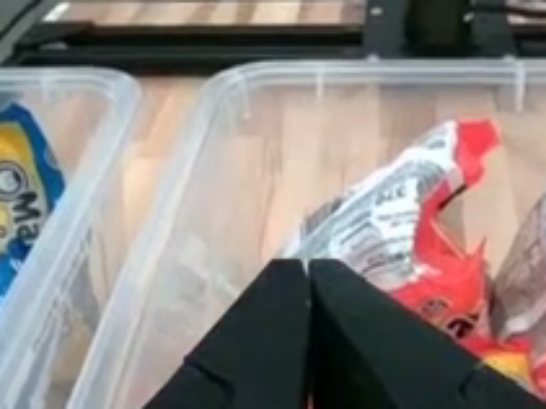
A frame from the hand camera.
* **camera-to-surface at <78, 283> distance (centimeters):** 28.0
* **the surface at <451, 353> depth value (centimeters):** 7.9
* **the surface at <60, 86> distance from viewpoint (centimeters):** 39.7
* **distance from the surface at <60, 86> to the surface at <91, 45> (centimeters):** 43.6
* **the surface at <102, 229> rearward offset from the surface at <412, 335> (centimeters):** 22.4
